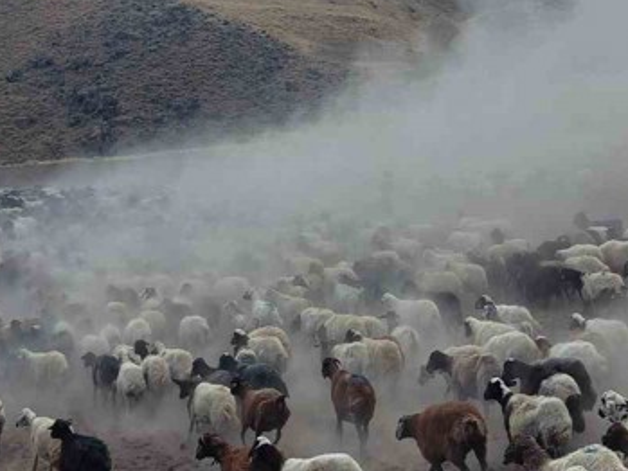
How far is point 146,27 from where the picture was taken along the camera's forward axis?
67.3 metres

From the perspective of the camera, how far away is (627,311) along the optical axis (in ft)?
65.4

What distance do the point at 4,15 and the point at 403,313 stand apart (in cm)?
6167

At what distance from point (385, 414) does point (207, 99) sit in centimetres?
4432

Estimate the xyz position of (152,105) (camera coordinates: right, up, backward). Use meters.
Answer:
(-9.99, 8.03, -57.95)

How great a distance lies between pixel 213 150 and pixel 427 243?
24.8 metres

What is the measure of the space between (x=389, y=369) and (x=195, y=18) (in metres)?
54.7

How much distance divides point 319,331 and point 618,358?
5936 mm

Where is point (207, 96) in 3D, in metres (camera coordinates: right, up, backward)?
(-6.58, 8.61, -58.26)

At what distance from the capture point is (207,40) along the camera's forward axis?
64.6 meters

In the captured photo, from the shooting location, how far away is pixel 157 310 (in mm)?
20861

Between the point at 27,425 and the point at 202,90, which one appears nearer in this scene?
the point at 27,425

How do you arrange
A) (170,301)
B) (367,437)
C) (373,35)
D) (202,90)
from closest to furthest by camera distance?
(367,437) → (170,301) → (202,90) → (373,35)

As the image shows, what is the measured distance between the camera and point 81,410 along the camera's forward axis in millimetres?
17305

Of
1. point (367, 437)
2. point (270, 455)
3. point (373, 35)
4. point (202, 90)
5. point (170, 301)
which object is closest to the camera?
point (270, 455)

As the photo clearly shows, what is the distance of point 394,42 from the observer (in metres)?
71.7

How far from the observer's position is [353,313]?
822 inches

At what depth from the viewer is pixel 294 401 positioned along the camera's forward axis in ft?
55.1

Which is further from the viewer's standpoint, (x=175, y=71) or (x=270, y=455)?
(x=175, y=71)

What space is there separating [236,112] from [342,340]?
39651 mm

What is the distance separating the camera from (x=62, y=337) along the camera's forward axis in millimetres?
19536

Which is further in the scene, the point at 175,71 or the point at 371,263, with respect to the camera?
the point at 175,71

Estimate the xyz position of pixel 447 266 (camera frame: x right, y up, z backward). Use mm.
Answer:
(3176, -756, -22454)
